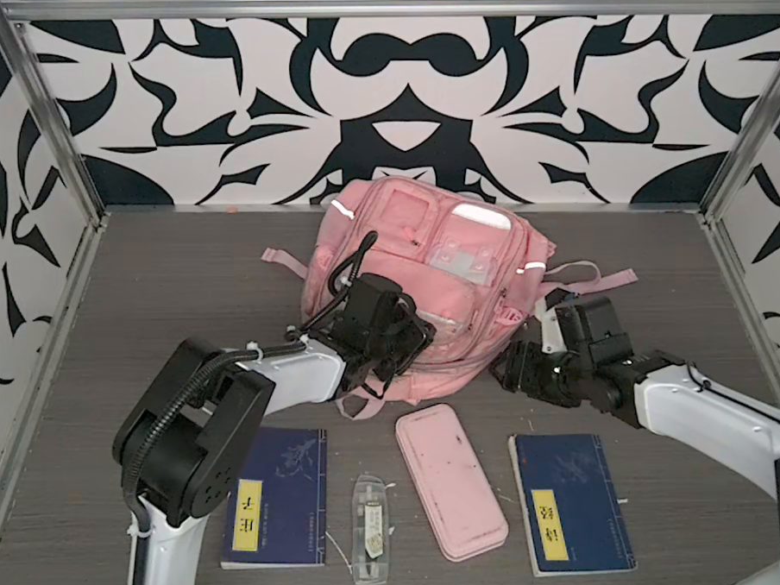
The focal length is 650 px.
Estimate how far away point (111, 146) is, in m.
1.186
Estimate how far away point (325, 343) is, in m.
0.741
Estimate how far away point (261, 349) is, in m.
0.598
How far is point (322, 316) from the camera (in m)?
0.809
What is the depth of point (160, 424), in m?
0.473
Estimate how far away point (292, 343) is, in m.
0.694
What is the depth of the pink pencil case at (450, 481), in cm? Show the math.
Actual size ~ 9.2 cm
Endpoints: (419, 496), (480, 466)
Size in the image = sqrt((480 - 419)**2 + (496 - 466)**2) = 68 px
Depth = focal length * actual size / size in the image = 650 * 9.2 / 68 = 87.9 cm
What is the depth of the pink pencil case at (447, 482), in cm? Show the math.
Actual size ~ 22.1 cm
Endpoints: (409, 406), (485, 558)
Size in the image = sqrt((485 - 409)**2 + (558 - 406)**2) = 170 px
Depth = focal length * actual size / size in the image = 650 * 22.1 / 170 = 84.5 cm
